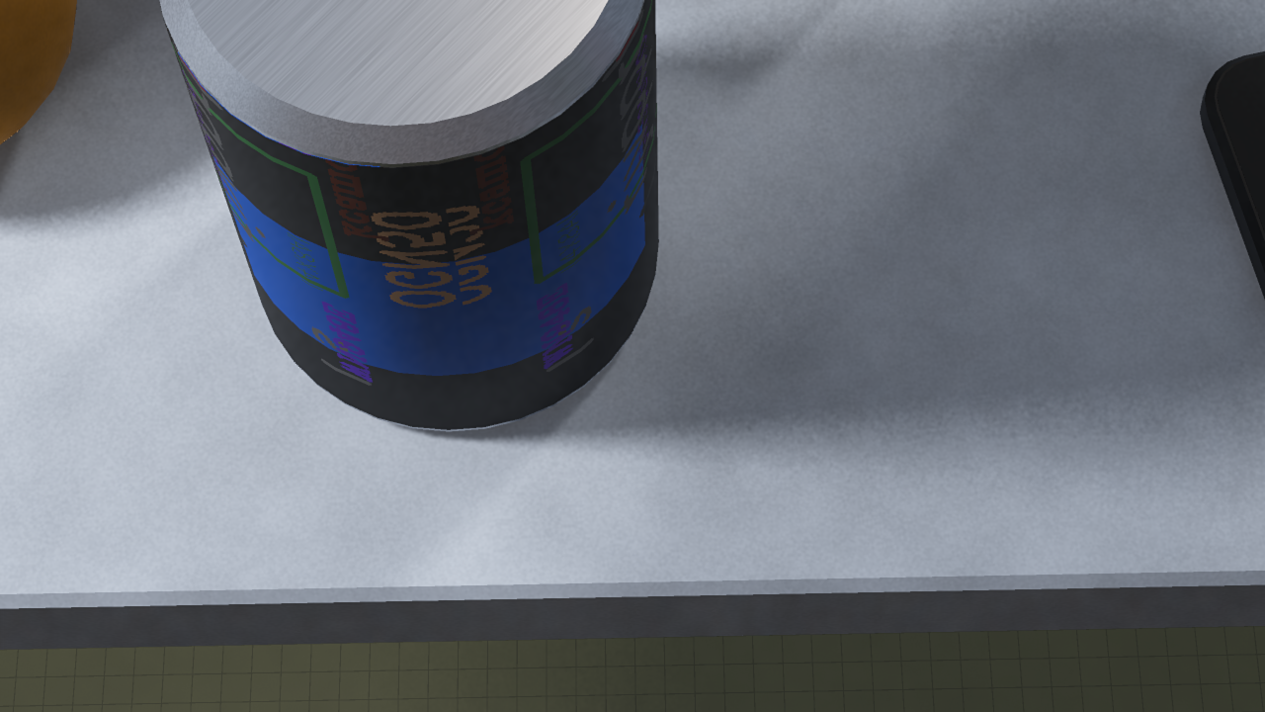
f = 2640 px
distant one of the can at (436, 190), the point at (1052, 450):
the point at (1052, 450)
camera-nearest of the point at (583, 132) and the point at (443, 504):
the point at (583, 132)
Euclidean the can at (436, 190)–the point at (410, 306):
1.6 inches
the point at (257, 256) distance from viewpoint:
17.2 inches
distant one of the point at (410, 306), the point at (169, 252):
the point at (169, 252)
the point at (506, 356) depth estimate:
17.5 inches
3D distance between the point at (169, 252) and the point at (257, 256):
2.3 inches
